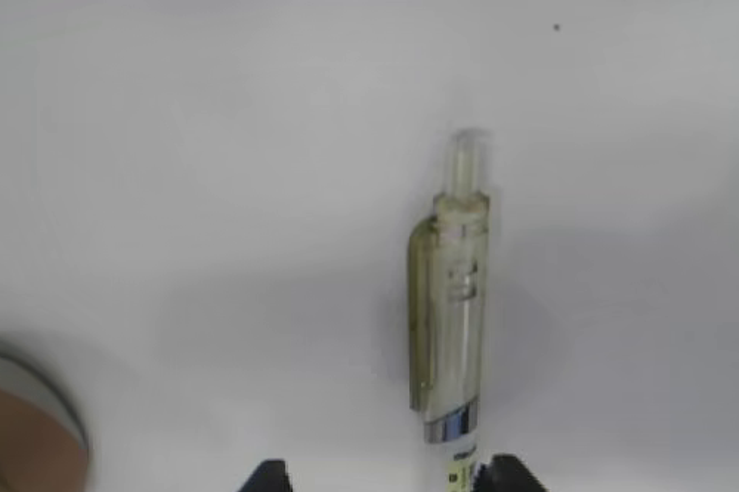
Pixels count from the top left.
- In its own camera frame, must the tool tip rise or drop to point straight at the pen? Reply in plain English.
- For pointing at the pen, the required shift in the wrist image is up.
- Sideways move to line up with the pen, please. Report lengths in millimetres. Reply in plain English.
- To line the gripper up with the pen, it needs to move 14mm to the right.
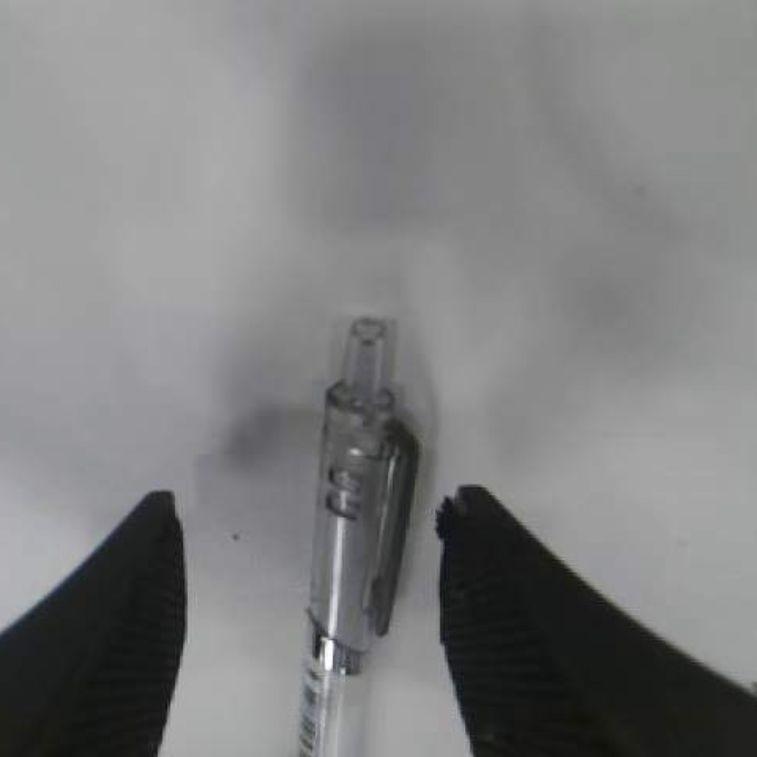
- Sideways move to line up with the grey pen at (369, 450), please. Report lengths in millimetres. Reply in plain English.
- To line the gripper up with the grey pen, it needs to move 10mm to the right.
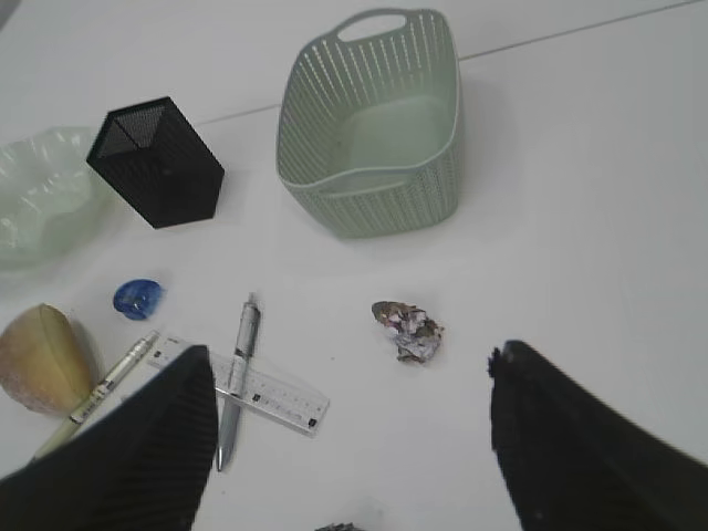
- Sideways move to line up with the bread, please. Report lengths in millimetres. Reply in plain English.
- To line the gripper up with the bread, it needs to move 247mm to the left.
